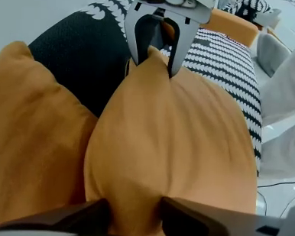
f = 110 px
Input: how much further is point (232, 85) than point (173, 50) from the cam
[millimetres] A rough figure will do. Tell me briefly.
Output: 234 millimeters behind.
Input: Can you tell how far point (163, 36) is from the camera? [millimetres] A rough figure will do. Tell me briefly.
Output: The camera is 557 millimeters from point (163, 36).
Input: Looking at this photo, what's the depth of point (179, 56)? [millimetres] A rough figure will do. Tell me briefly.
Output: It's about 184 millimeters away.
